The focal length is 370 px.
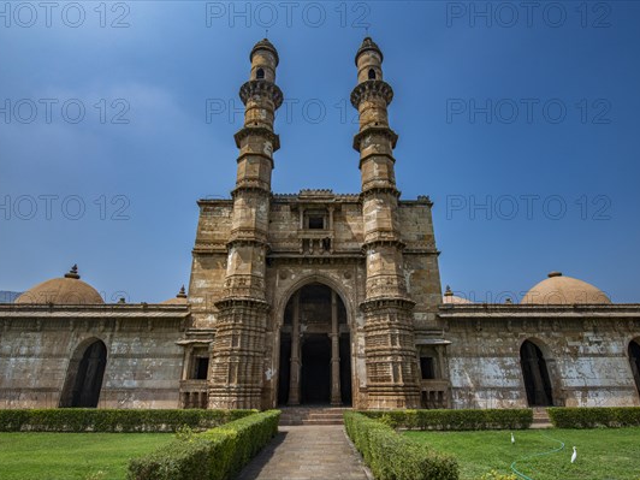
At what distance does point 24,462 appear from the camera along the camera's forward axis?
406 inches

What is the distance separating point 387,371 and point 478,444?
7.32 m

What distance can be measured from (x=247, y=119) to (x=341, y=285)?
43.8 feet

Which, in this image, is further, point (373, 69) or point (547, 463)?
point (373, 69)

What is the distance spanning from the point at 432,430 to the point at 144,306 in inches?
709

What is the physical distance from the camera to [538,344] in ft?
76.4

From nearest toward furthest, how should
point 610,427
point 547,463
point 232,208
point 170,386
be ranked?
1. point 547,463
2. point 610,427
3. point 170,386
4. point 232,208

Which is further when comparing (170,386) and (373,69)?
(373,69)

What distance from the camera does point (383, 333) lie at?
20671 mm

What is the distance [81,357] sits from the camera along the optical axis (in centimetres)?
2335

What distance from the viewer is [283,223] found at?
2554cm

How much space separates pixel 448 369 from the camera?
2199cm

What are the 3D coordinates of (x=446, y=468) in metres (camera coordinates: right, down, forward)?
(1.81, 3.26, 5.32)

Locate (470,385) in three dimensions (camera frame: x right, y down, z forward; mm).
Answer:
(8801, 8480, 21745)

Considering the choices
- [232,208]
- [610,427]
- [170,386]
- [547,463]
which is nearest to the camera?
[547,463]

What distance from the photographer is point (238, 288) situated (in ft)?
70.7

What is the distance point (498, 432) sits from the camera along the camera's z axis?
15.7 metres

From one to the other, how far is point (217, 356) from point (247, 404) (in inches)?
120

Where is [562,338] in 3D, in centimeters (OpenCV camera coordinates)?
(1502, 611, 2306)

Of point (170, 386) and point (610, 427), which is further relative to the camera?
point (170, 386)

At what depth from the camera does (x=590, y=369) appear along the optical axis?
22390 mm

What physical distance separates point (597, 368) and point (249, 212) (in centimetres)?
2317

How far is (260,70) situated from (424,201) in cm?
1549
